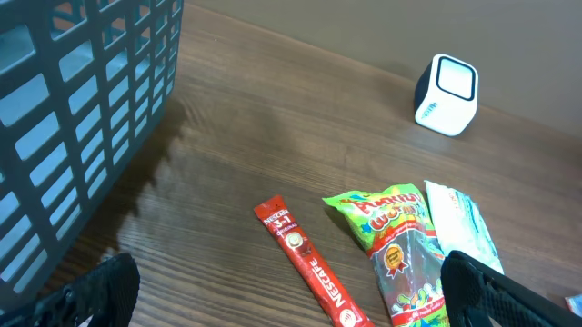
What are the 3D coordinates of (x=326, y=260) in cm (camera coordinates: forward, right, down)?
(30.3, 3.5, 9.9)

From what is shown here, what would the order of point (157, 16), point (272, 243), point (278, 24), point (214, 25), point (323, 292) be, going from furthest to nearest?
point (278, 24), point (214, 25), point (272, 243), point (323, 292), point (157, 16)

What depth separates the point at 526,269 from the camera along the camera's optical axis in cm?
36.7

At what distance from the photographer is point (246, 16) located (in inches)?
23.78

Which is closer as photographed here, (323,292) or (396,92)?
(323,292)

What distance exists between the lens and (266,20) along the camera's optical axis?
602mm

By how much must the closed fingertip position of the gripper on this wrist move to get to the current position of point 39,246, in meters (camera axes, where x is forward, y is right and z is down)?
(0.083, -0.153, 0.017)

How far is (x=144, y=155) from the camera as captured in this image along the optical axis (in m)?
0.327

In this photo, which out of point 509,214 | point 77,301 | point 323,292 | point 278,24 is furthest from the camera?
point 278,24

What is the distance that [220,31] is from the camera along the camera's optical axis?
1.817 ft

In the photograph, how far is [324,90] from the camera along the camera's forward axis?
0.512m

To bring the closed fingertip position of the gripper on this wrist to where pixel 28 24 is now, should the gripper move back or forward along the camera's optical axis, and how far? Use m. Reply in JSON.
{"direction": "forward", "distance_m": 0.023}

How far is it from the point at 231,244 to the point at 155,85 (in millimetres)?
172

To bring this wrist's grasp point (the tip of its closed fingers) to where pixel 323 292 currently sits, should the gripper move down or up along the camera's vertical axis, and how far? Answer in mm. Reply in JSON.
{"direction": "down", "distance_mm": 83}

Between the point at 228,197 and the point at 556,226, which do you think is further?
the point at 556,226

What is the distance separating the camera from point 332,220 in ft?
1.109

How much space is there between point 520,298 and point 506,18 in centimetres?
64.4

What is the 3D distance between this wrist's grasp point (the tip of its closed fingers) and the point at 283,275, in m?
0.199

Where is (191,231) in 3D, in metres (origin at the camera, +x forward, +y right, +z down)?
(0.286, -0.097, 0.065)

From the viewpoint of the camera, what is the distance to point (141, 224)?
0.276 meters

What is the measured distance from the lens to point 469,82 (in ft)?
1.671

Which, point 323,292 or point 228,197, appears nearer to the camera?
point 323,292

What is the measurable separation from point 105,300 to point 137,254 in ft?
0.677

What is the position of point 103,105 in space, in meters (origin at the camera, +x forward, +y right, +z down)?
(0.196, -0.126, -0.039)

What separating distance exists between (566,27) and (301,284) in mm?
649

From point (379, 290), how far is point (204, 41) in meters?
0.475
